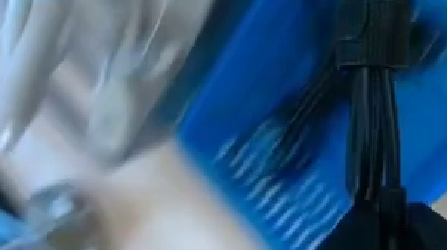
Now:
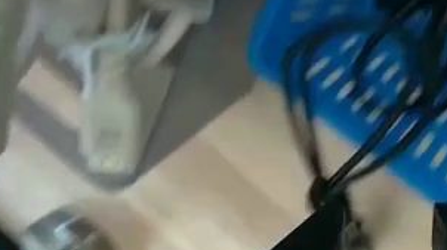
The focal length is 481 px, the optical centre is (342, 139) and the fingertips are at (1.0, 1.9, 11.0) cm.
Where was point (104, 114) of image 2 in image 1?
[110, 104]
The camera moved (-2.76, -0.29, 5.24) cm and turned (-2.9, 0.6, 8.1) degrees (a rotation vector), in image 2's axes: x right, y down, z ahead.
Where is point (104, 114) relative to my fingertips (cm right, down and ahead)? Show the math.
Same point in image 1: (110, 104)
Lens distortion: small
With the camera's turn undone = (110, 104) rotated by (2.9, -0.6, -8.1) degrees = (99, 113)
Disparity in x = 99 - 104 = -5 px, too small to triangulate
Depth by eye ≈ 15.8 cm
Right of the camera = (x - centre x) * depth / focal length = (104 - 342) * 15.8 / 481 = -7.8 cm
Down from the camera = (y - centre y) * depth / focal length = (114 - 139) * 15.8 / 481 = -0.8 cm
Offset = (right, down, depth) - fingertips = (-7.8, -0.8, 15.8) - (1.0, 1.9, 11.0) = (-8.8, -2.7, 4.8) cm
Would the fingertips close on that exact spot? no
